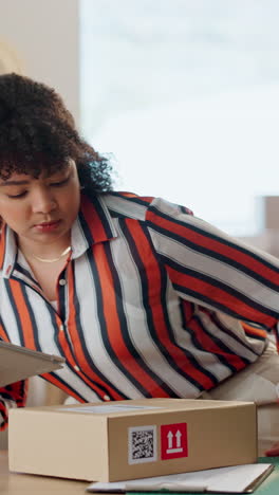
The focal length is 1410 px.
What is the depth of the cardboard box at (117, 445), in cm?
190.5
